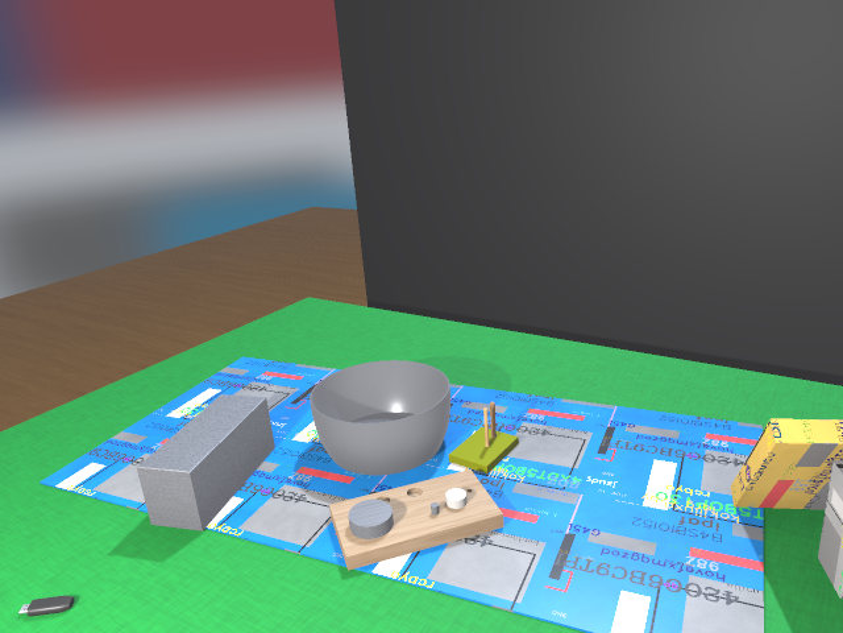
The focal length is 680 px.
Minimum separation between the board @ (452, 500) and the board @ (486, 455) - 0.7 inches
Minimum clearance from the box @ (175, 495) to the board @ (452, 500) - 4.2 inches
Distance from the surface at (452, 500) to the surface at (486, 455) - 3.8 inches
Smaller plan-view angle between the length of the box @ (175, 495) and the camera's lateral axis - 75°
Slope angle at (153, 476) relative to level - 90°
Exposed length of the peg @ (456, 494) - 0.3 inches
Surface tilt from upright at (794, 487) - 35°
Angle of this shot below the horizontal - 20°
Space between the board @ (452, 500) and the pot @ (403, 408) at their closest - 1.4 inches
